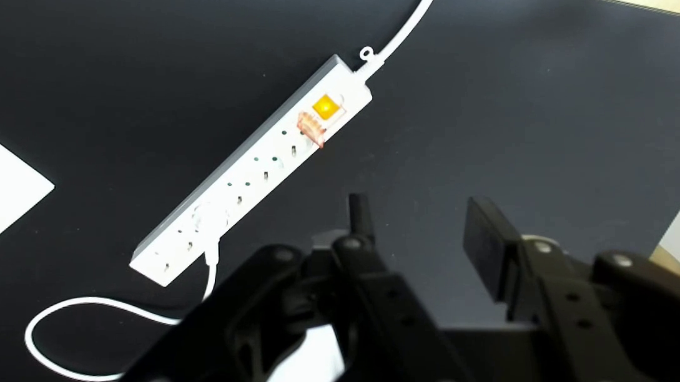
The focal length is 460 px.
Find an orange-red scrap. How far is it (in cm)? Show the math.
Location: (310, 128)
Endpoints: (298, 116), (325, 142)
Apparent size = sqrt((325 - 298)**2 + (142 - 116)**2) = 37 px
Actual size ~ 3.6 cm
Depth = focal length * actual size / apparent size = 460 * 3.6 / 37 = 44.8 cm
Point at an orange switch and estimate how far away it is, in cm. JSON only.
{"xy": [325, 107], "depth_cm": 44.6}
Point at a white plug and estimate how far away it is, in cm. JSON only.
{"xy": [208, 221], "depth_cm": 47.9}
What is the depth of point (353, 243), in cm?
12.7
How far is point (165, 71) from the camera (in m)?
0.447
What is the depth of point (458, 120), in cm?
50.6
